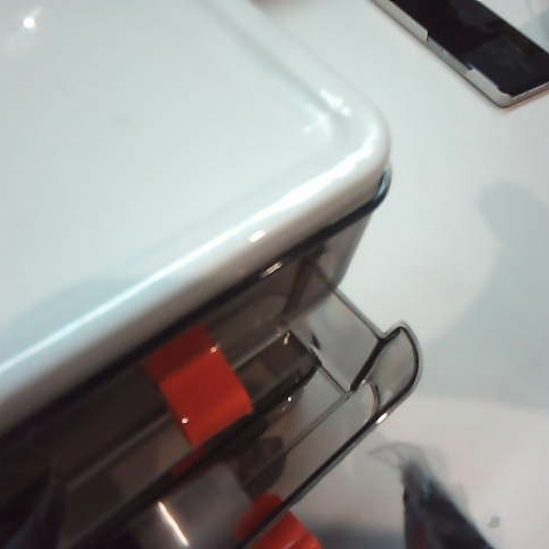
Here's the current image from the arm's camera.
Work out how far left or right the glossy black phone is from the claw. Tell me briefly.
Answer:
Approximately 15.4 cm right.
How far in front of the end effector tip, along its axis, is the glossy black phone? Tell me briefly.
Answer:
Roughly 37.3 cm ahead of the tips.
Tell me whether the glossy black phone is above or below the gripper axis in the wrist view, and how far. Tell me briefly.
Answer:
Should be 4.2 cm up.
